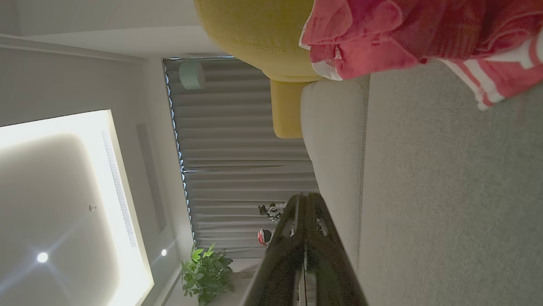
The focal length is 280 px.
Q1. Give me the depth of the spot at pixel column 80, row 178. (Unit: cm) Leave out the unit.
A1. 285.3

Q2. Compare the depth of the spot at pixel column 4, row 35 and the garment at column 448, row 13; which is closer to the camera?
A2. garment at column 448, row 13

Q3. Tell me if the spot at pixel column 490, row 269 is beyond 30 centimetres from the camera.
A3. Nope.

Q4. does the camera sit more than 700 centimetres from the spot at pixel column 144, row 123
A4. Nope.

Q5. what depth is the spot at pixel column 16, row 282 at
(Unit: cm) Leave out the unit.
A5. 212.5

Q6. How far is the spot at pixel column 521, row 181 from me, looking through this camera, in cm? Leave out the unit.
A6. 12.3

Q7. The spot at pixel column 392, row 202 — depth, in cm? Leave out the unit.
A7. 27.9

